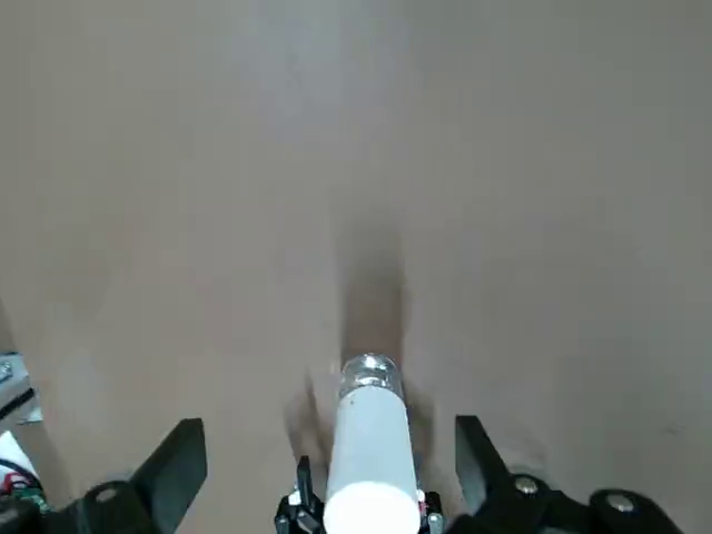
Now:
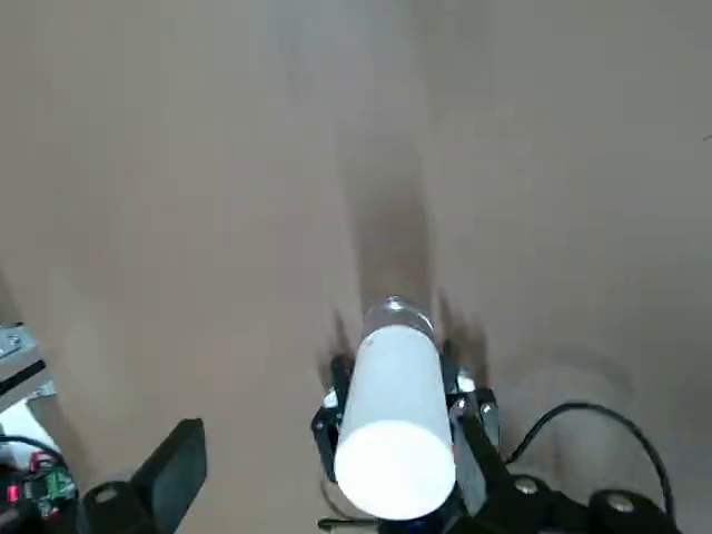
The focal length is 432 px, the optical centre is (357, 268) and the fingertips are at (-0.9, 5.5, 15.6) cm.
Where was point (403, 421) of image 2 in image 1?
[383, 483]
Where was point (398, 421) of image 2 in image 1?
[379, 483]
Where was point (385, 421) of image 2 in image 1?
[368, 482]
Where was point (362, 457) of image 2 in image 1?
[348, 517]
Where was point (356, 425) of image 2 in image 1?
[342, 484]
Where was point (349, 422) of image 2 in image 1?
[335, 480]
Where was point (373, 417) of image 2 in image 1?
[357, 477]
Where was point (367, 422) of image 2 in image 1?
[352, 481]
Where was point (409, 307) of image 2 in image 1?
[386, 367]
